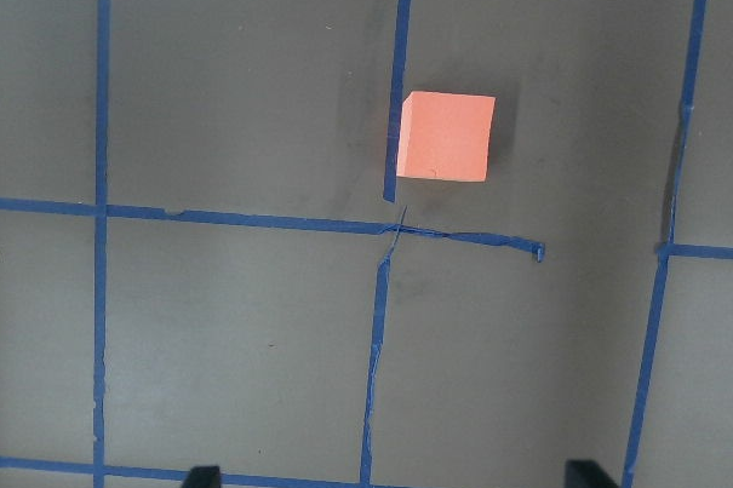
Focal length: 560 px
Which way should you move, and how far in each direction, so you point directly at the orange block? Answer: 5.7 centimeters to the right, 13.9 centimeters up.
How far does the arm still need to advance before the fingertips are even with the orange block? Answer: 26.5 centimeters.
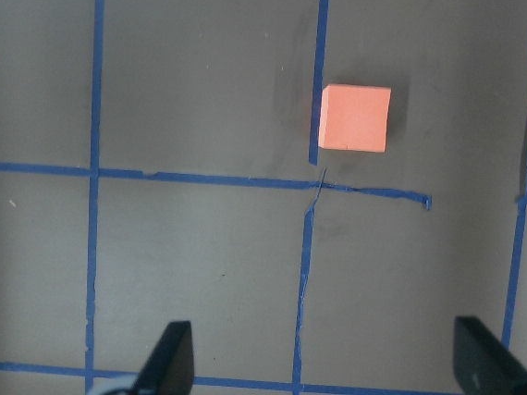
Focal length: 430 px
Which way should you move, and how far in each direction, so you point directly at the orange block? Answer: 4.9 centimeters to the right, 8.2 centimeters up.
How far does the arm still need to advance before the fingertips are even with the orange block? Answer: 26.7 centimeters.
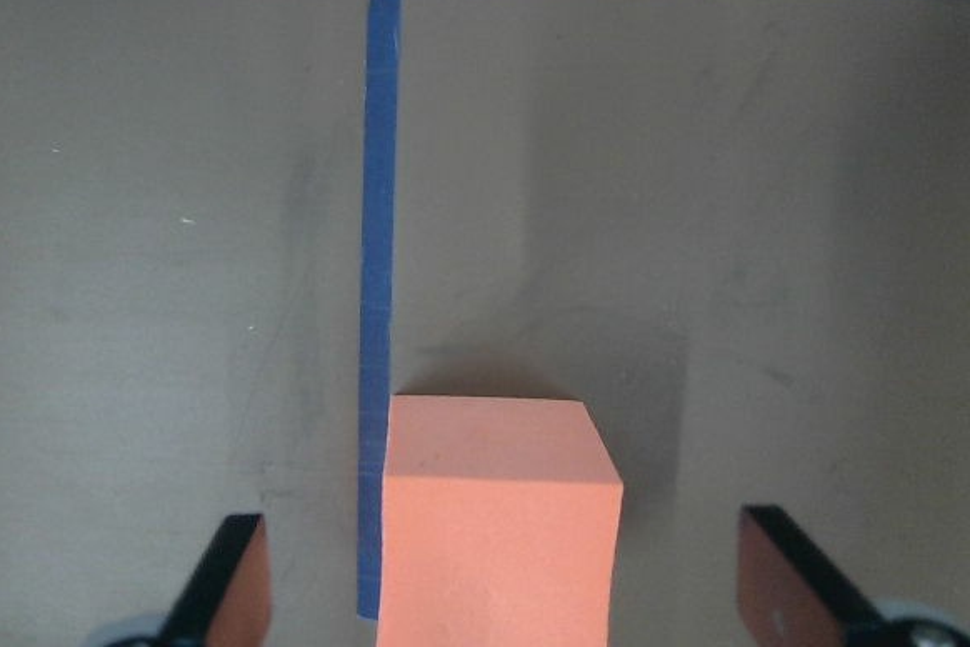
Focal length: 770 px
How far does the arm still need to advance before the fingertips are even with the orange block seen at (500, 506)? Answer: 3.4 centimeters.
